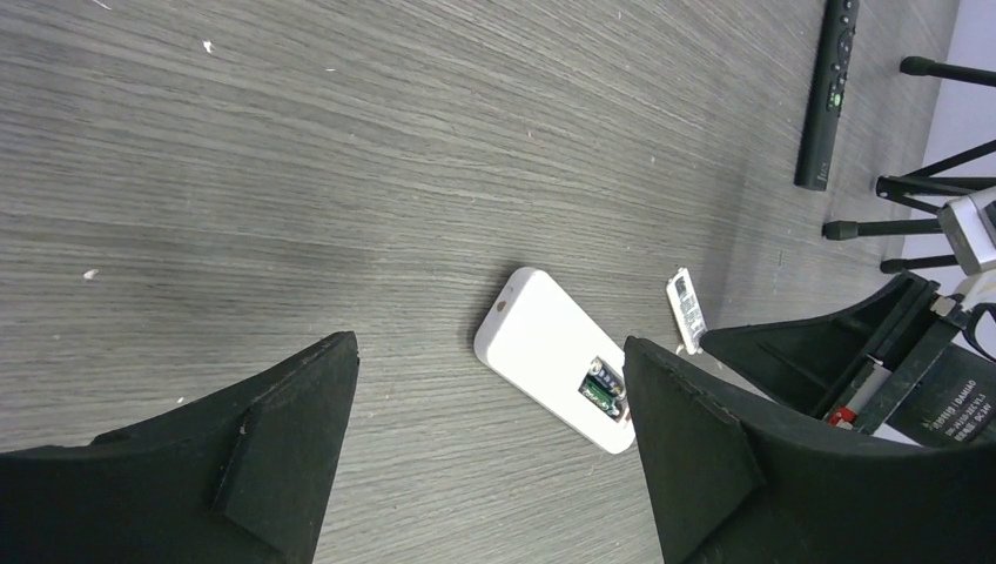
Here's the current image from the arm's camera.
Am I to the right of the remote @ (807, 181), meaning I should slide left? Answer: Nope
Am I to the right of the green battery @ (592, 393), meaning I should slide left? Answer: Nope
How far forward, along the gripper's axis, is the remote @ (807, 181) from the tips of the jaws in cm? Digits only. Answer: 24.4
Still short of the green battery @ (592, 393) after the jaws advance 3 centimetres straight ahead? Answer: Yep
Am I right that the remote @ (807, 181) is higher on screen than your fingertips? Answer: Yep
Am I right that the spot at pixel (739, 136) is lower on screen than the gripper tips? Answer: Nope
